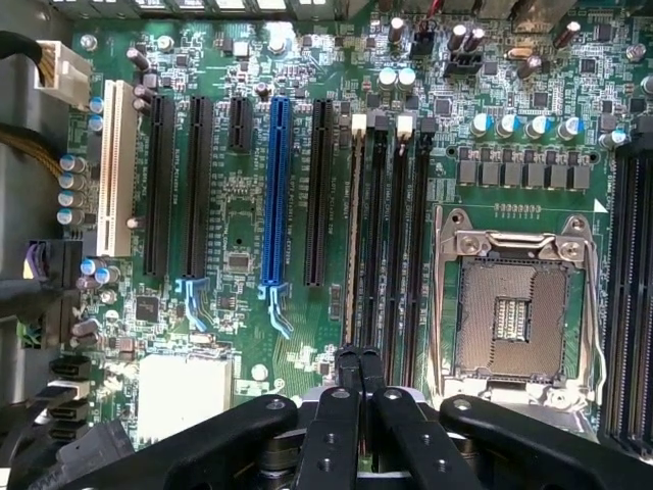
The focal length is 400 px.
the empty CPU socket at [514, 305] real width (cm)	4.9
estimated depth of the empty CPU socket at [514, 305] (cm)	19.1
